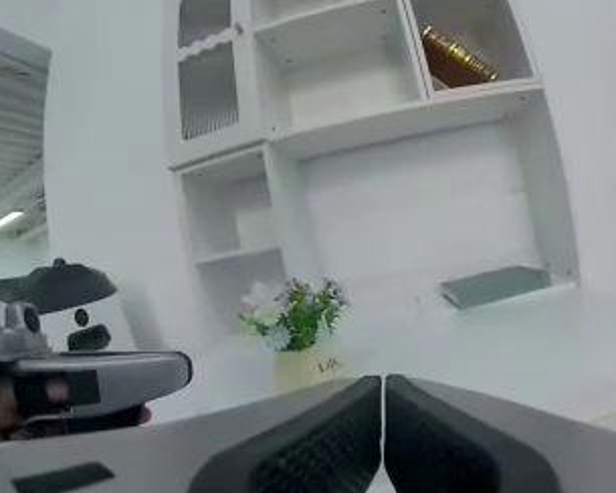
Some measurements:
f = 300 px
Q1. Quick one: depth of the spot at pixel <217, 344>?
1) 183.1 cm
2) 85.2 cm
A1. 2

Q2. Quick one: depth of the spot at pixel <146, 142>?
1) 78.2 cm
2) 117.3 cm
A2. 2

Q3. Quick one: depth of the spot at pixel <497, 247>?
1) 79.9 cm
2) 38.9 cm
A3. 1

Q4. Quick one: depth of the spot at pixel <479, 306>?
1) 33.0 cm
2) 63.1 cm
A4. 2

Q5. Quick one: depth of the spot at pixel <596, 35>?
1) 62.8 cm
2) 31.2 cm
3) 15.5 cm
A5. 1

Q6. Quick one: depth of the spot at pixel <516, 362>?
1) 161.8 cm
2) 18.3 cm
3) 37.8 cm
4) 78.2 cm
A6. 3

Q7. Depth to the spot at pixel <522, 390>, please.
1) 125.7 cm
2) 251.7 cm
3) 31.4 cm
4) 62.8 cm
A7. 3

